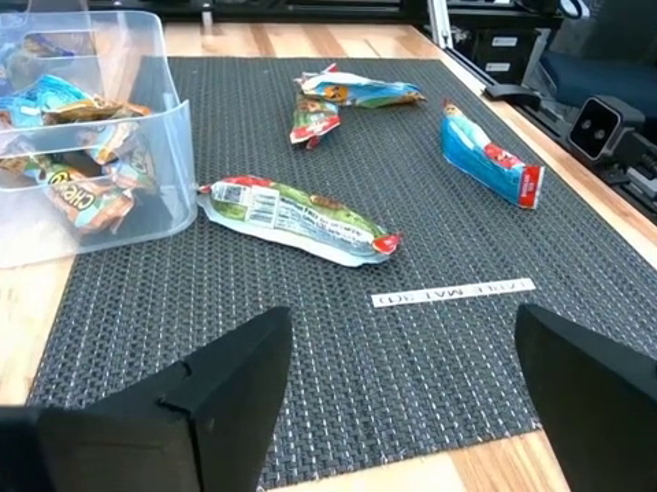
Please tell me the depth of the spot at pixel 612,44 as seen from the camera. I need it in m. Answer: 1.725 m
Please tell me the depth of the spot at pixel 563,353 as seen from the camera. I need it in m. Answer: 0.081 m
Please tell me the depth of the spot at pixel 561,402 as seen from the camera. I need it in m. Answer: 0.081 m
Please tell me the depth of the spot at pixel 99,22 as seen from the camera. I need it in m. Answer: 0.368 m
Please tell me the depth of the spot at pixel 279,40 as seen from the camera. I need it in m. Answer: 0.595 m
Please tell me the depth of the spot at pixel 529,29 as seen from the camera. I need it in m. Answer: 0.737 m
